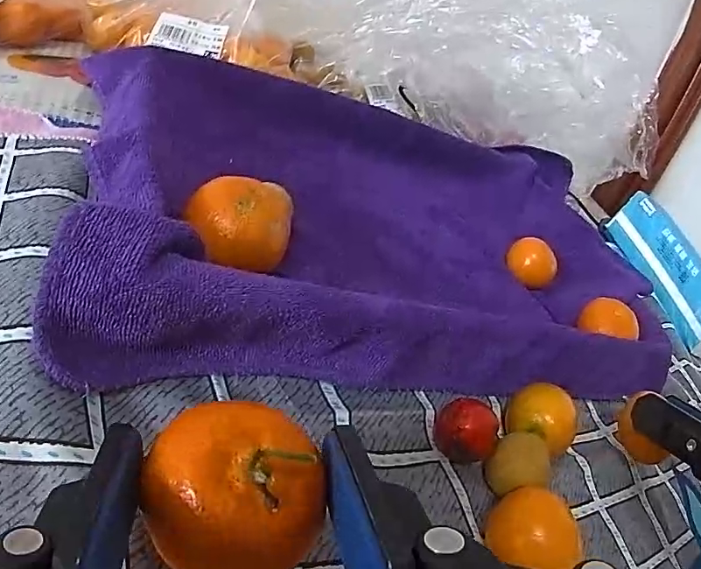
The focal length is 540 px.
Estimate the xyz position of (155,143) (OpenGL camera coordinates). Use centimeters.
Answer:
(-7.5, 5.7, -19.8)

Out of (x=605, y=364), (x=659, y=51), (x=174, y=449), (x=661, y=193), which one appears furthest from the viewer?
(x=661, y=193)

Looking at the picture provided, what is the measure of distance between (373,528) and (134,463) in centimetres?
4.9

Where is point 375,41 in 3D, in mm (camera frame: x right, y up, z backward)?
(26, 188, -391)

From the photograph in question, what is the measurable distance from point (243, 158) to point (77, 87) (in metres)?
0.119

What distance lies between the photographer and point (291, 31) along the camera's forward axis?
39.6cm

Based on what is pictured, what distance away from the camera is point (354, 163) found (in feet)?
1.160

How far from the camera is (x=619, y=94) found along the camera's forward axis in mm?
545

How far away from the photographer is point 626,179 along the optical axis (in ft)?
2.375

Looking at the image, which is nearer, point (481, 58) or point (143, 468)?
point (143, 468)

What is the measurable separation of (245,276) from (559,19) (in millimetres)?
328

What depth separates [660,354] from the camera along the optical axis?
29.7 centimetres

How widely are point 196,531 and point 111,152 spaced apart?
15.6 cm

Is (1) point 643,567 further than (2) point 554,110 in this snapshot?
No

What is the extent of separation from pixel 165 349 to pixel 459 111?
0.358 m

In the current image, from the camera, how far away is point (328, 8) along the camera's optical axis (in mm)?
398

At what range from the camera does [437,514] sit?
17.1 cm

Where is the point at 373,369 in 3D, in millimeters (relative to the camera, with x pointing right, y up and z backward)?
(9, -30, -191)

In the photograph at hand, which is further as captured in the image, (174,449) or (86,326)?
(86,326)

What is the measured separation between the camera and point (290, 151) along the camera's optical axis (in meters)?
0.321

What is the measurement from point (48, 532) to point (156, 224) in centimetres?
9.4

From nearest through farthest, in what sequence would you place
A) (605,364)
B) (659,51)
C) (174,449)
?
1. (174,449)
2. (605,364)
3. (659,51)

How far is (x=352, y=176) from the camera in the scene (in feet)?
1.095
